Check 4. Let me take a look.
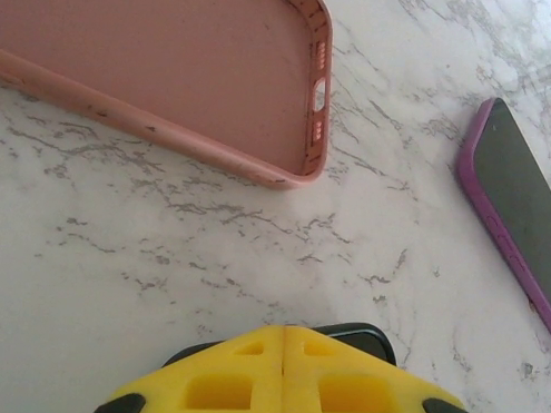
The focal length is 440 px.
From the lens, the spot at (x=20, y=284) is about 83 mm away.
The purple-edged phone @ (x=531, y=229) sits 224 mm from the camera.
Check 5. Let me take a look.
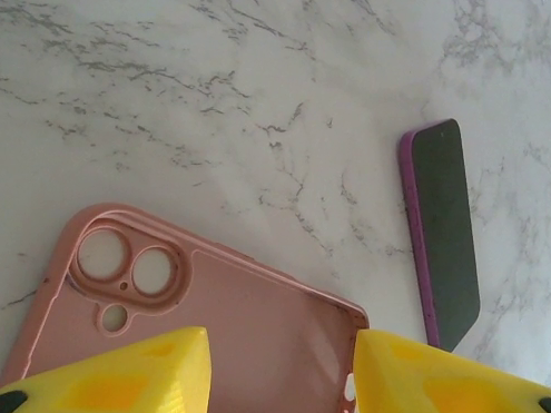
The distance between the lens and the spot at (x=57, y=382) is 68 mm.
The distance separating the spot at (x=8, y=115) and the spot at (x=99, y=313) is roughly 59 mm.
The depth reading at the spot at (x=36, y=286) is 116 mm.
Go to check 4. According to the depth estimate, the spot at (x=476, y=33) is 264 mm from the camera.
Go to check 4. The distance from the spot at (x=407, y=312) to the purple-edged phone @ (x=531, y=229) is 111 mm.
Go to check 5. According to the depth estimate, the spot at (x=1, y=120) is 112 mm from the camera.
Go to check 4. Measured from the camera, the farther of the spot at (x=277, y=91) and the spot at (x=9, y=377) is the spot at (x=277, y=91).
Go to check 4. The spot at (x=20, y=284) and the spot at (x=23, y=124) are 33 mm apart.
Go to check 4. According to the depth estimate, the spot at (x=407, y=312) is 158 mm from the camera.
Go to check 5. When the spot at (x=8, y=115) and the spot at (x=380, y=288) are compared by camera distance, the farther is the spot at (x=380, y=288).
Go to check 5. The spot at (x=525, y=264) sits 428 mm from the camera.
